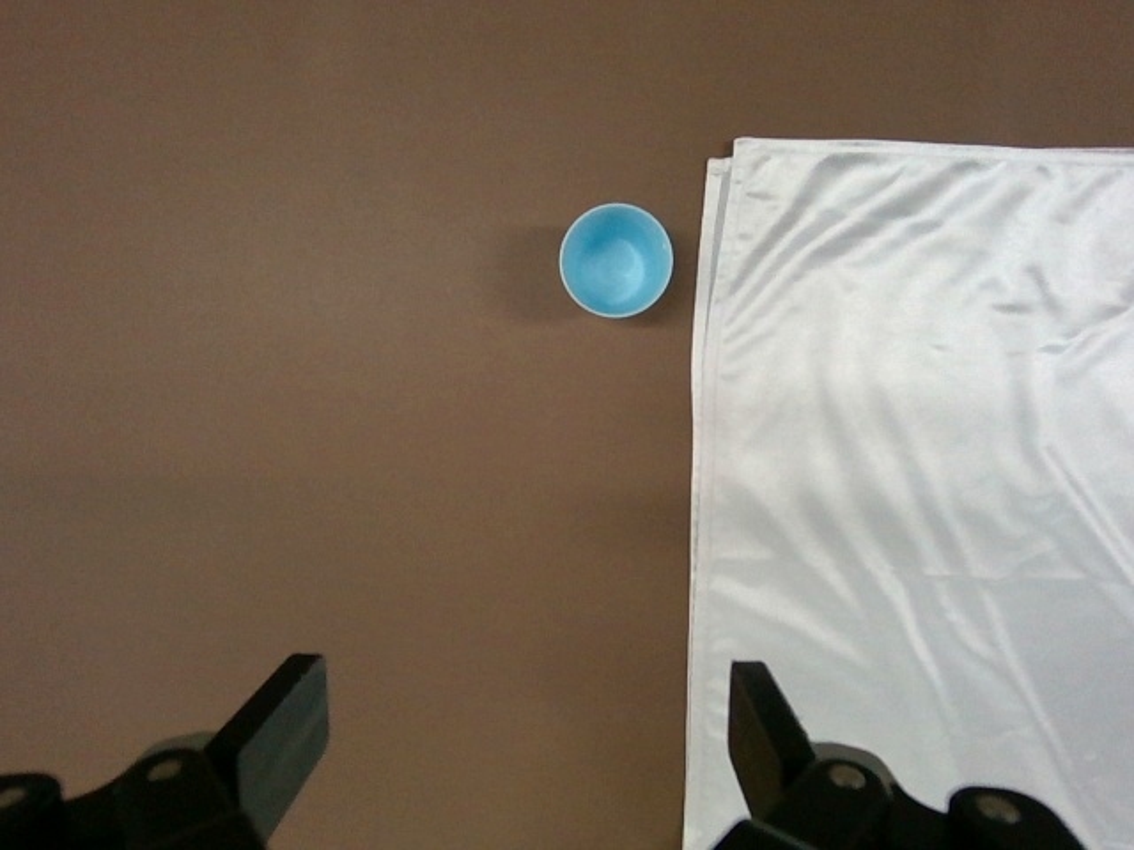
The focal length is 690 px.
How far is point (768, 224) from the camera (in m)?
0.538
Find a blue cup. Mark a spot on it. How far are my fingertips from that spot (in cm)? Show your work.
Where the fingertips would meet: at (529, 692), depth: about 16.4 cm
Blue cup: at (615, 252), depth: about 53.8 cm
Ahead = object depth - fingertip depth = 53.8 - 16.4 = 37.4 cm
Right of the fingertips: about 4.4 cm
Down from the fingertips: about -20.4 cm
Straight-line distance = sqrt(ahead^2 + right^2 + down^2) = sqrt(37.4^2 + 4.4^2 + (-20.4)^2) = 42.8 cm
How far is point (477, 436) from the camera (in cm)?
57.0
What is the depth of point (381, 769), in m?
0.612
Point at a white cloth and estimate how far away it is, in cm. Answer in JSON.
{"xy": [915, 328], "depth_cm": 54.8}
